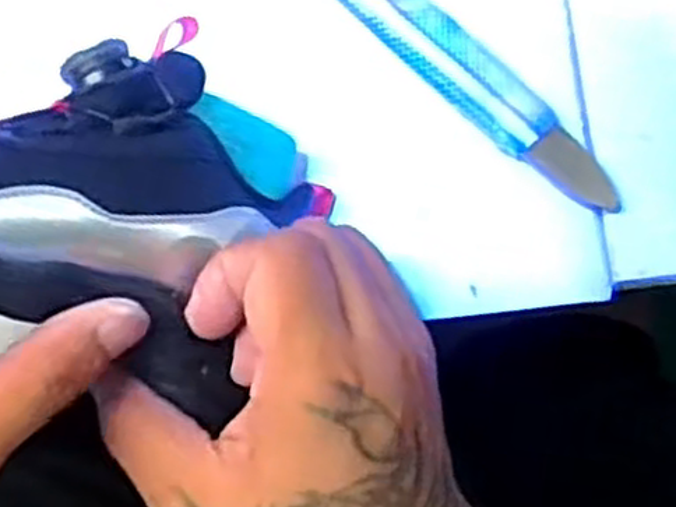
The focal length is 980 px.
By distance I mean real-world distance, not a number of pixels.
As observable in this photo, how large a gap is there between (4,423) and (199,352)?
0.201 feet

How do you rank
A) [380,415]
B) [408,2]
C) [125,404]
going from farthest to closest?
[408,2] → [125,404] → [380,415]

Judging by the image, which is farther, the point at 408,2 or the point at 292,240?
the point at 408,2

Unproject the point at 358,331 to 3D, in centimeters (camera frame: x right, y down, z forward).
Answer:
(0.6, 2.4, 30.0)

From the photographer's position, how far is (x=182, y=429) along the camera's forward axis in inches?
12.59

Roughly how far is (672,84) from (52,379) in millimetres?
263

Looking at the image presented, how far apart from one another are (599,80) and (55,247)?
0.228 m

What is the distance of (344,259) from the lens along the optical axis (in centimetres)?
31.5

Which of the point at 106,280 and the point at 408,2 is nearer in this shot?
the point at 106,280

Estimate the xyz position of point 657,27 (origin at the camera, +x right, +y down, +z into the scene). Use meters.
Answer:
(0.133, -0.095, 0.393)

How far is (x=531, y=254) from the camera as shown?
39.6 centimetres

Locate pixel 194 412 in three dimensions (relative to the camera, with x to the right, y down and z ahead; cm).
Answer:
(-4.5, 5.1, 32.4)

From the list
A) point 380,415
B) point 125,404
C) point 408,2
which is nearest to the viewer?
point 380,415

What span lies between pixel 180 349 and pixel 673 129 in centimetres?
21.6

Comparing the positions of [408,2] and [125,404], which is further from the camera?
[408,2]

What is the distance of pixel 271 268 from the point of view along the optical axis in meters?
0.296

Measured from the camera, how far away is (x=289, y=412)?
0.289 metres

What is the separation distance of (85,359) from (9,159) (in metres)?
0.061

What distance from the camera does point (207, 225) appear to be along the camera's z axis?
1.074 feet

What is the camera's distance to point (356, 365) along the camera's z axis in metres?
0.292

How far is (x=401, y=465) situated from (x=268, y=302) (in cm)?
6.4

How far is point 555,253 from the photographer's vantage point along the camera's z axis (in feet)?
1.293

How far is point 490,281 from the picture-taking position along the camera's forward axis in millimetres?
390
